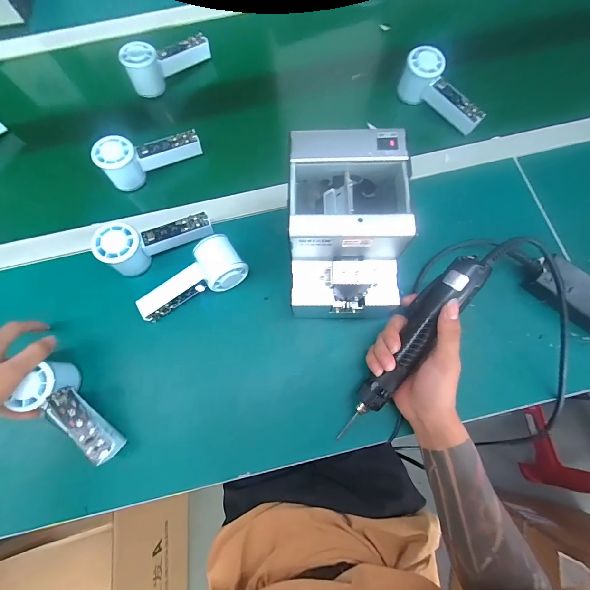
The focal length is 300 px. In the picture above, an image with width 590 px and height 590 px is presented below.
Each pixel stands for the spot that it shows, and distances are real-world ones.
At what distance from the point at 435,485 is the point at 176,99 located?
0.739m

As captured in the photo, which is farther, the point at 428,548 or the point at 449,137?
the point at 449,137

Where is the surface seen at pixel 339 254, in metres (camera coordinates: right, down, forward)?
(0.052, -0.047, 0.354)

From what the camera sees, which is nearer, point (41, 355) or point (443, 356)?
point (443, 356)

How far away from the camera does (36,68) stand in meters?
0.643

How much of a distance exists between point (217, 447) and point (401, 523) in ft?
0.929

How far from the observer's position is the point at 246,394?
17.11 inches

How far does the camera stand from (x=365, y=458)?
0.451 m

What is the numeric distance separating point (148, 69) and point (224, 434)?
0.589 meters

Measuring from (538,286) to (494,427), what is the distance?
705mm

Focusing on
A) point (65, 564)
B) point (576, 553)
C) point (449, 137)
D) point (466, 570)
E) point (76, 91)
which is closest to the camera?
point (466, 570)

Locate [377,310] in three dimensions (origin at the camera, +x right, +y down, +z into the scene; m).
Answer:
(0.101, 0.019, 0.367)

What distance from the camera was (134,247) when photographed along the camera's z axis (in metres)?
0.393

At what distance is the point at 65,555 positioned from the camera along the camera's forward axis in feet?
1.294

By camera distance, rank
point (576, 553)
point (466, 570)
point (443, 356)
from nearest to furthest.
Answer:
point (443, 356) < point (466, 570) < point (576, 553)

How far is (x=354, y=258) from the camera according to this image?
0.350 metres

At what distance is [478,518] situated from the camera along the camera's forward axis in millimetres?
320

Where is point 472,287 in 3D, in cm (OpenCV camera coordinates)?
(18.4, -0.8, 31.0)

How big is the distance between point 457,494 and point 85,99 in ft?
3.329

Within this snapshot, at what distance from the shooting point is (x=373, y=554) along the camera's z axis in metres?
0.412

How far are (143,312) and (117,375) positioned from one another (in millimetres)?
100

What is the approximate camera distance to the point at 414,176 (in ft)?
1.689
